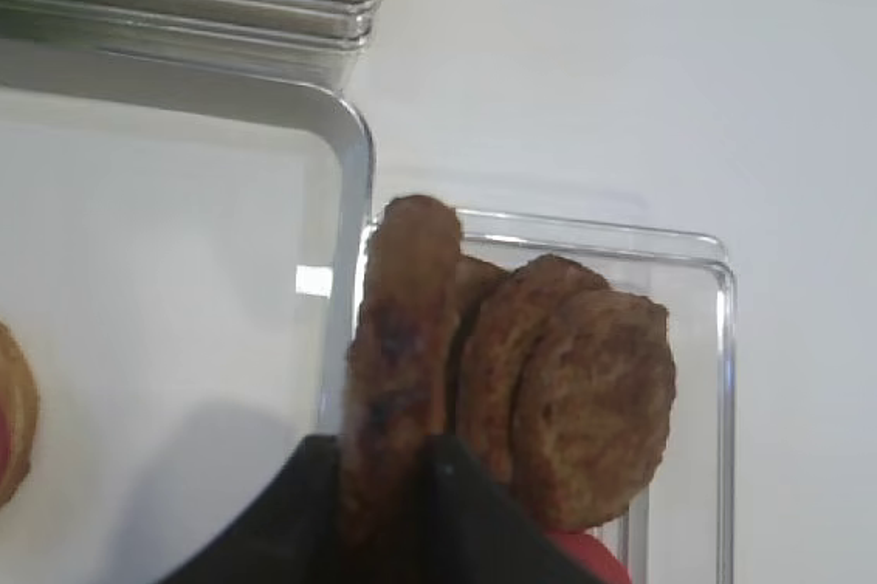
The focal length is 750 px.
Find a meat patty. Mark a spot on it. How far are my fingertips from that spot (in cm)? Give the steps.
Where the fingertips would meet: pixel (382, 492), depth: about 12.2 cm
Meat patty: pixel (595, 388), depth: about 26.1 cm
Forward = object depth - fingertip depth = 26.1 - 12.2 = 13.9 cm
Right of the fingertips: about 7.3 cm
Down from the fingertips: about -0.8 cm
Total distance = sqrt(forward^2 + right^2 + down^2) = sqrt(13.9^2 + 7.3^2 + (-0.8)^2) = 15.7 cm
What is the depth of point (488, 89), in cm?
32.4
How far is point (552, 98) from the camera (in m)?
0.327
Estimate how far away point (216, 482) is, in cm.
28.7
